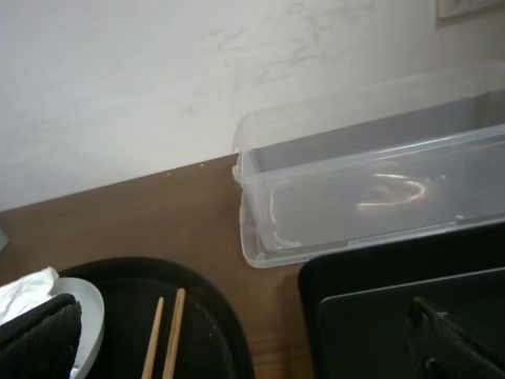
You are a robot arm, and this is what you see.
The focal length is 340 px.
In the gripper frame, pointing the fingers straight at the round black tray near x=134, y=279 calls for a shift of 12.0 cm left and 18.0 cm down.
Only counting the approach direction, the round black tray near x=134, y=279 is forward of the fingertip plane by 23.2 cm.
